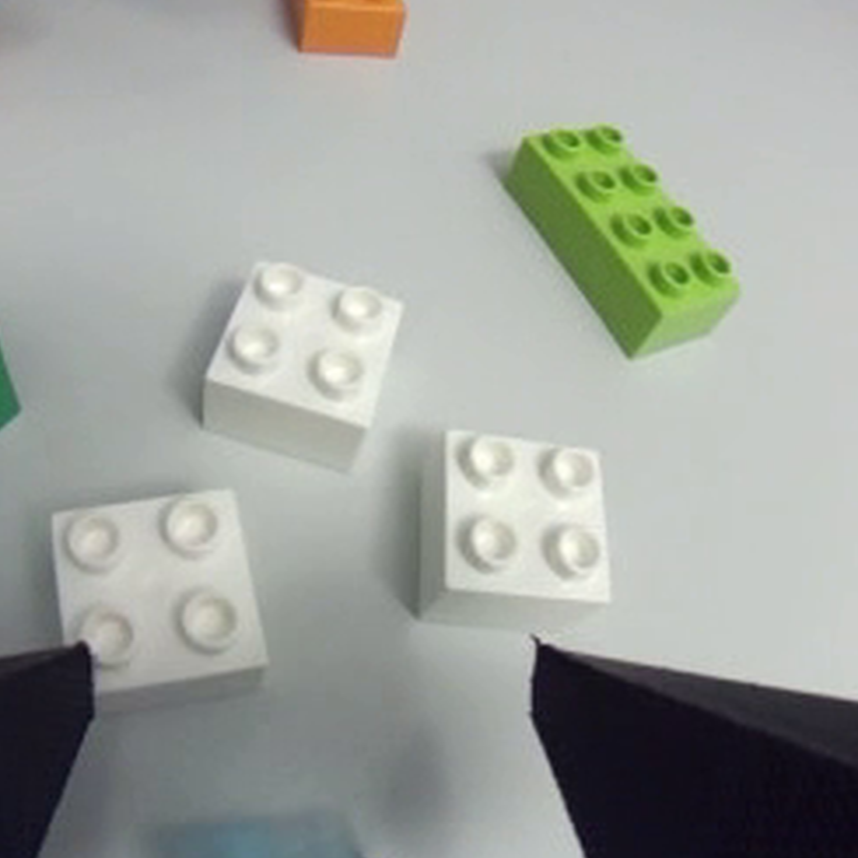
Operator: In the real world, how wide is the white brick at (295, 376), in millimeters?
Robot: Around 30mm
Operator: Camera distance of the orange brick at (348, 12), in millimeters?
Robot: Around 215mm
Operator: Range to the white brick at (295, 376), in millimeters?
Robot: Around 145mm
